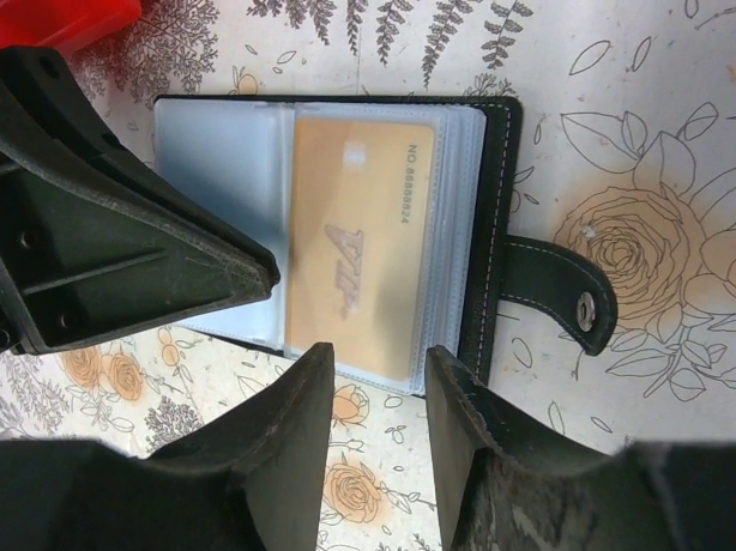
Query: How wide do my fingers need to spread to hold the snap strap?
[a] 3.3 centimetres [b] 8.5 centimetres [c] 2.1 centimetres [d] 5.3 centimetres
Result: [c] 2.1 centimetres
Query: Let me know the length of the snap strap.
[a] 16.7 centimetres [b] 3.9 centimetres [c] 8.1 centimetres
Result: [b] 3.9 centimetres
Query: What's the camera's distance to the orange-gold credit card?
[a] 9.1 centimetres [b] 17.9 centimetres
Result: [b] 17.9 centimetres
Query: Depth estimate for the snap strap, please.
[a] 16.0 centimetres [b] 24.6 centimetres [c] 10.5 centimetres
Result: [a] 16.0 centimetres
